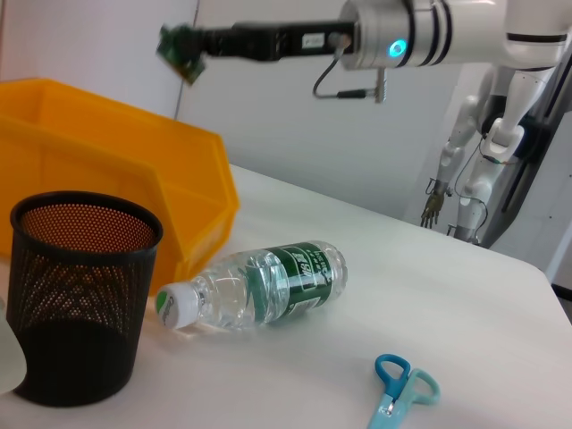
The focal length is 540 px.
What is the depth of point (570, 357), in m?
0.550
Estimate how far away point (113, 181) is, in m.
0.391
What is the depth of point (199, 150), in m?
0.508
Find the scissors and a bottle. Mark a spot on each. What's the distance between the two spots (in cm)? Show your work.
Scissors: pixel (399, 397), depth ≈ 39.9 cm
Bottle: pixel (253, 288), depth ≈ 41.5 cm
Gap across the image ≈ 13.2 cm
Depth gap = 41.5 - 39.9 = 1.6 cm
Total distance = √(gap across the image² + depth gap²) = √(13.2² + 1.6²) = 13.3 cm
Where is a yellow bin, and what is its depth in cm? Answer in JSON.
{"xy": [70, 138], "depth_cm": 38.9}
